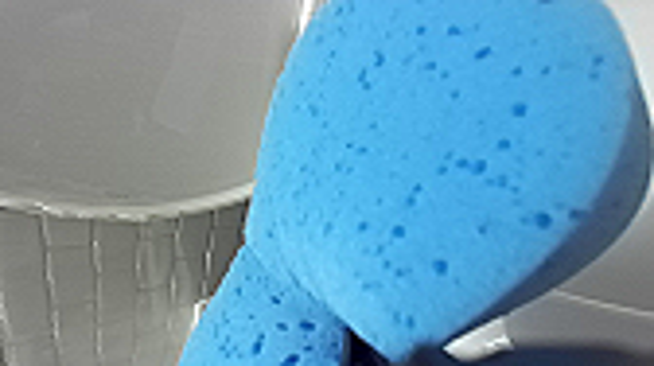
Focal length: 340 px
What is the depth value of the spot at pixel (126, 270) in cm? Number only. 74.4
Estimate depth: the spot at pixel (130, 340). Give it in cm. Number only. 84.6
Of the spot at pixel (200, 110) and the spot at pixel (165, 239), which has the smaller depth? spot at pixel (200, 110)
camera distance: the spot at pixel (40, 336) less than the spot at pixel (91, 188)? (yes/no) No
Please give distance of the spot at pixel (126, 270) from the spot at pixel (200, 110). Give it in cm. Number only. 53.7
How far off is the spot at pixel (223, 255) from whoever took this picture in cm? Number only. 87.9
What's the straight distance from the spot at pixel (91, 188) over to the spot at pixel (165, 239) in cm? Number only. 42.6
